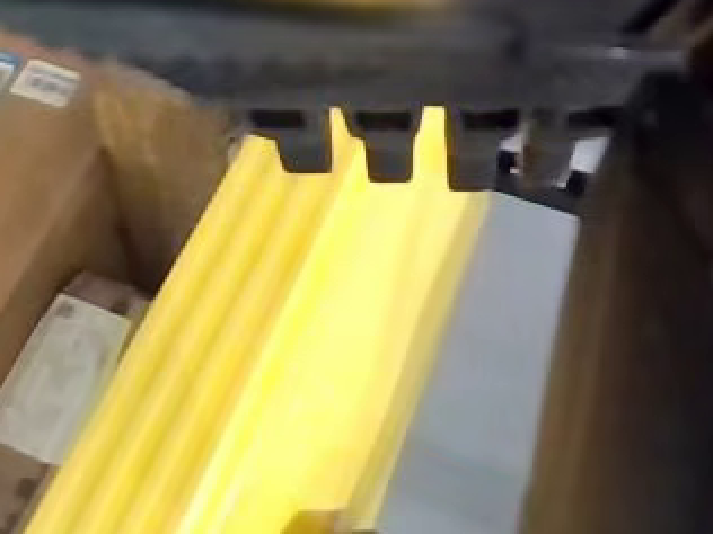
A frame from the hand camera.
**Which is further off, the spot at pixel <256, 201> or the spot at pixel <608, 307>?**
The spot at pixel <256, 201>

**Find the distance between the spot at pixel <210, 463> and the camera. Use centimetres.**
22.8 centimetres

**Guess how far the spot at pixel <700, 289> is from the lens. Use centimetres.**
4.9 centimetres

**How much distance separates the camera from the spot at pixel <210, 460> (centimetres)?**
22.7 centimetres

**Estimate depth: the spot at pixel <80, 68>. Use centimetres.**
50.4 centimetres

